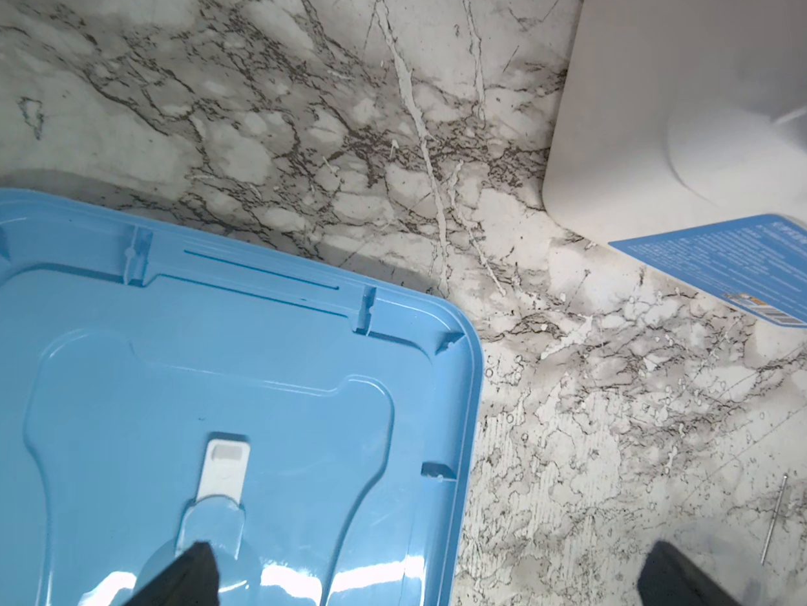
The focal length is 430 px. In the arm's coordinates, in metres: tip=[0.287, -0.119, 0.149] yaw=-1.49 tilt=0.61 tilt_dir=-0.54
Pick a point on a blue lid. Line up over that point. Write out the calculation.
Blue lid: pixel (93, 347)
Where the gripper would land: (321, 435)
Offset right in the image ≈ -0.096 m
Offset up in the image ≈ 0.044 m
Image right, in the arm's axes = (cos(yaw), sin(yaw)) = (cos(-1.49), sin(-1.49)) = (0.081, -0.997)
Image up, in the arm's axes = (-sin(yaw), cos(yaw)) = (0.997, 0.081)
Move = offset right · image right + offset up · image up = -0.096 · (0.081, -0.997) + 0.044 · (0.997, 0.081) = (0.036, 0.099) m
New position = tip + move = (0.287, -0.119) + (0.036, 0.099) = (0.323, -0.020) m
Distance to move = √(0.036² + 0.099²) = 0.105 m
Lined up before moving (within 0.02 m)? 0.105 ≥ 0.02, so no
